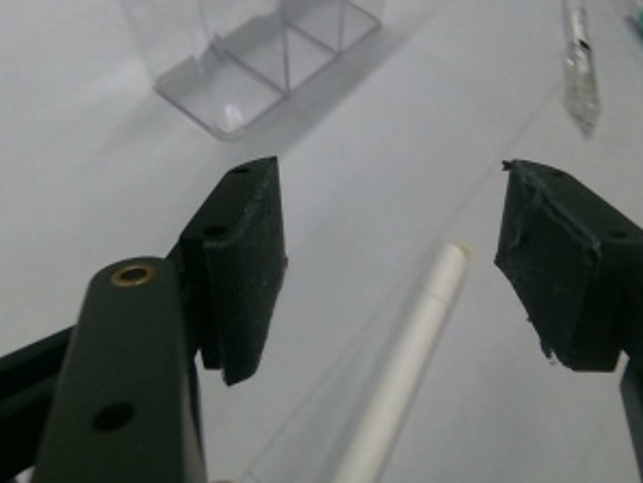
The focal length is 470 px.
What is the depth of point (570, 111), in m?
0.25
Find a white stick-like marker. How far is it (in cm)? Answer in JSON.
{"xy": [366, 453], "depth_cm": 16.0}
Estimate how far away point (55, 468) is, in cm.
4.8
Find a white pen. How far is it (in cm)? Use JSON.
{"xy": [583, 105], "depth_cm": 25.7}
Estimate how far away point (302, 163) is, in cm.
22.3
